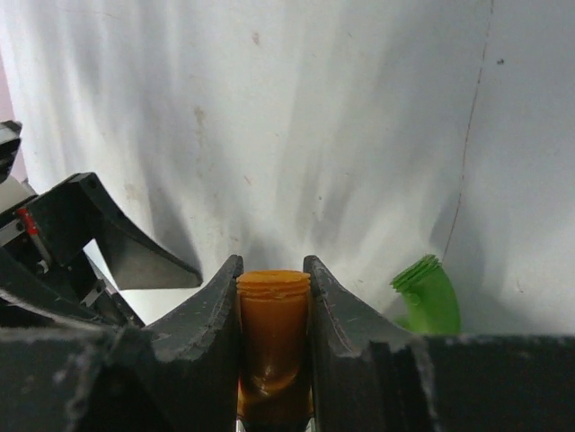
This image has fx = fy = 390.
Using depth, how far is pixel (274, 329) from pixel (332, 325), in inches?
Answer:
1.1
Depth reading at pixel (66, 319), in inches?
Answer:
8.7
How far is pixel (389, 83) from me, looking through this camera, in inches?
Answer:
6.0
how far away is pixel (274, 329) from the camera in this shot
In inches, please.
Answer:
4.2
Judging from the image, how far is pixel (66, 319) from pixel (389, 83), in inches?
Answer:
8.4
Which is further off, pixel (533, 207) or pixel (234, 157)?
Answer:
pixel (234, 157)
what's the gap in depth from pixel (504, 366) to pixel (332, 325)
In inches, please.
Answer:
2.0
